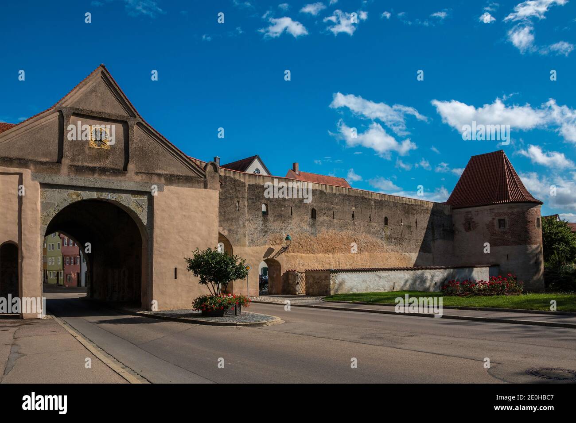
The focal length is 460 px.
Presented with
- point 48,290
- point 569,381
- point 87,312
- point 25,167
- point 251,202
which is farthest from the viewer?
point 48,290

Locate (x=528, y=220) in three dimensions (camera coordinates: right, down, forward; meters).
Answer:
(21.47, 0.81, 41.09)

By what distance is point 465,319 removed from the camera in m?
16.7

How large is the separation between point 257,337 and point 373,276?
18417 mm

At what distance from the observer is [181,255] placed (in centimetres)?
2166

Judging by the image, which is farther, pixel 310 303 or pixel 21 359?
pixel 310 303

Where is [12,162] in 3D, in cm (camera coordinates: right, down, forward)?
(-1072, -190, 1791)

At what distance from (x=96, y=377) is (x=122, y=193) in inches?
546

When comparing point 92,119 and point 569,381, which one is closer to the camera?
point 569,381

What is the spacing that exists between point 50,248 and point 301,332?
73.3 m

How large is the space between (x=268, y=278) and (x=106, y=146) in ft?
56.1

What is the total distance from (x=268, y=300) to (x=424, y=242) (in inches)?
887

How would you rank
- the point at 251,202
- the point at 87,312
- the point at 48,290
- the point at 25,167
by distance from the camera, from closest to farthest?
the point at 25,167 < the point at 87,312 < the point at 251,202 < the point at 48,290

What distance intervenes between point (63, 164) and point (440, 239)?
122 feet

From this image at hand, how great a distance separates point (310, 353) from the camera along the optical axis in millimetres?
10031

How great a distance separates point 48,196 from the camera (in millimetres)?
18656

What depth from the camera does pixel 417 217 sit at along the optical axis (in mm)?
44750

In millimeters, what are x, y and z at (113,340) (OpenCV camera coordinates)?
(-4867, 3606, 12867)

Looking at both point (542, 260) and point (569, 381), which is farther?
point (542, 260)

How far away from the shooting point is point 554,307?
57.7 ft

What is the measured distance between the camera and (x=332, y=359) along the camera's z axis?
30.6 feet

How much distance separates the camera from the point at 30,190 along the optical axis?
18141mm

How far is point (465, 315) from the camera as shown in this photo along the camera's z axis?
17.1m
